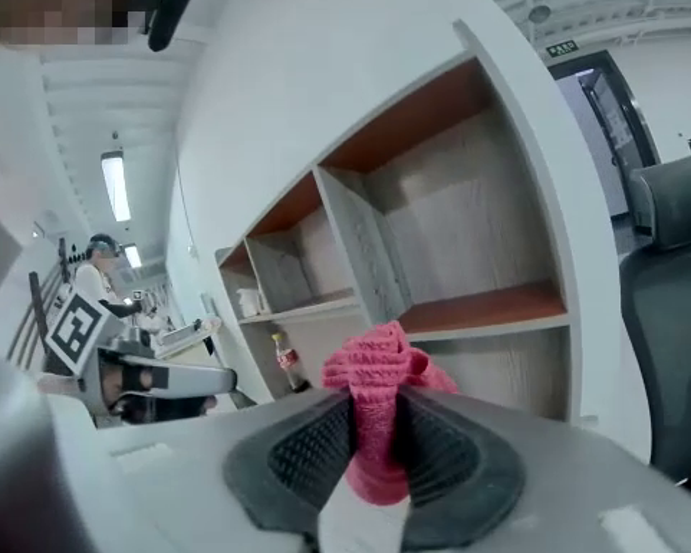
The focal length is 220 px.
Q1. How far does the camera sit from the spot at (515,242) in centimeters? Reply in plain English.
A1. Roughly 25.7 cm from the viewpoint.

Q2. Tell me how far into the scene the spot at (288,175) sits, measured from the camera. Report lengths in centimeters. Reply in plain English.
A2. Close to 56.1 cm.

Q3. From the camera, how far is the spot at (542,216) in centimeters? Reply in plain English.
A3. It's 18.6 cm away.

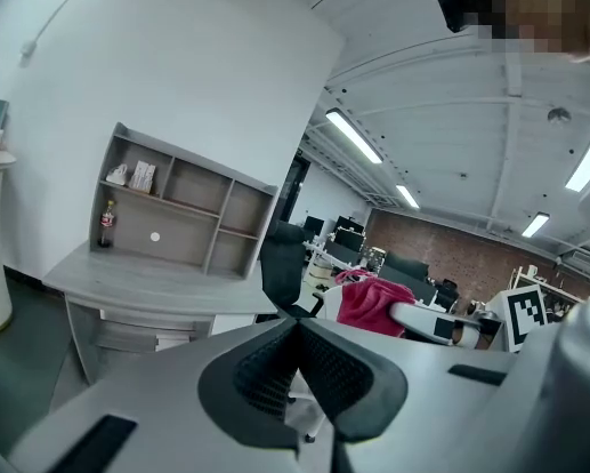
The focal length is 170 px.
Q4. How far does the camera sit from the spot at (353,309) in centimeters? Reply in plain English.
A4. Roughly 20.6 cm from the viewpoint.

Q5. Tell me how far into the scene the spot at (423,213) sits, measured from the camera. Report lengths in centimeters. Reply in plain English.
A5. Close to 444.5 cm.

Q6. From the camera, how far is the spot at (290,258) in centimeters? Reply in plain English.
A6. It's 148.9 cm away.

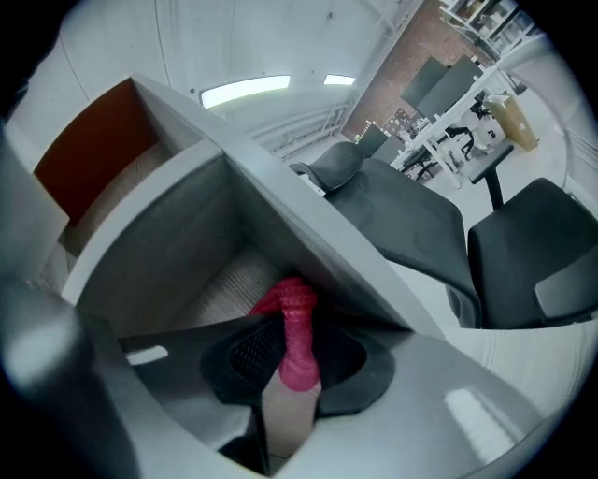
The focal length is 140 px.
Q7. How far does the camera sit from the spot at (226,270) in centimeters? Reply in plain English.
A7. Roughly 15.1 cm from the viewpoint.

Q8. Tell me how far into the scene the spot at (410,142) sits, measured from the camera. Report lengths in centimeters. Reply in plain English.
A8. Close to 124.4 cm.

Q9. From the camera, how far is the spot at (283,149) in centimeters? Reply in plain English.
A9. It's 302.3 cm away.

